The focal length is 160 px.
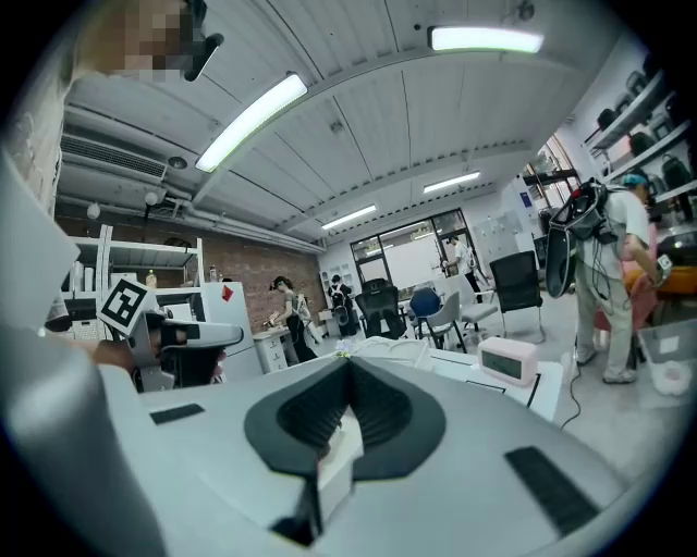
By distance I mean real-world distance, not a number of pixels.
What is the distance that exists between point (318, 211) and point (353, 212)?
2.275 ft

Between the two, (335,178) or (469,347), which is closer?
(469,347)

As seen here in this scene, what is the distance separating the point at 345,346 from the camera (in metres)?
0.588

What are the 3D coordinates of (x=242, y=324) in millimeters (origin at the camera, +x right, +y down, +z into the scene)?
(-1292, 606, 1751)

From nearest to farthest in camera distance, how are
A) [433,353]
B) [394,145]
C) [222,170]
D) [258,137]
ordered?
[433,353]
[258,137]
[222,170]
[394,145]

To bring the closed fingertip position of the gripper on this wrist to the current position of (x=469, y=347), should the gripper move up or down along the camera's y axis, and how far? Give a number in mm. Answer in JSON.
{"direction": "down", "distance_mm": 774}

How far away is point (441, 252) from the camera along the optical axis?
3692 mm

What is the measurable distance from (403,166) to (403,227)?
1727mm

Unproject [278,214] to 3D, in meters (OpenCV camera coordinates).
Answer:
(-1.419, -1.215, 3.056)

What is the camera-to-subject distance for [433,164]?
7.760ft

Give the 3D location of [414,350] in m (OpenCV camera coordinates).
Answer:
(0.169, 0.196, 0.385)

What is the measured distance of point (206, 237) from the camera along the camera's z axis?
2116 mm

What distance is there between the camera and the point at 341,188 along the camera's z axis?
2784 millimetres

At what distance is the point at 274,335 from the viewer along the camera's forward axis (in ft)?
7.377

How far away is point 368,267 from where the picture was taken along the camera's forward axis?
4159mm

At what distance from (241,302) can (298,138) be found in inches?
83.17

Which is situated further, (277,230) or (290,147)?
(277,230)

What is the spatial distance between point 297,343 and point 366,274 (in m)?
2.481

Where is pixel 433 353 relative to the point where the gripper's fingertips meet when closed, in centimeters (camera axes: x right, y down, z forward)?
(29.5, 21.1, 38.3)

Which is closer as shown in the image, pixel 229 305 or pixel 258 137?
pixel 258 137

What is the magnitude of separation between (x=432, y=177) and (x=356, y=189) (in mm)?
1636

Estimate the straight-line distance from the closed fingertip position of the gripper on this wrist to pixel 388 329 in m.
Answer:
1.902

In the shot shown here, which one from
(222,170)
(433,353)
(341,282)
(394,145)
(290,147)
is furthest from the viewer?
(341,282)

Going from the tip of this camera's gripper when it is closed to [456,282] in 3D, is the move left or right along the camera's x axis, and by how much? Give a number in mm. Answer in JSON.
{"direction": "right", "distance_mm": 1459}

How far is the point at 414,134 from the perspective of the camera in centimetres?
177.2

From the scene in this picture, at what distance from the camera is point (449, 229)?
143.30 inches

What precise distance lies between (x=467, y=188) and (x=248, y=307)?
5.583 meters
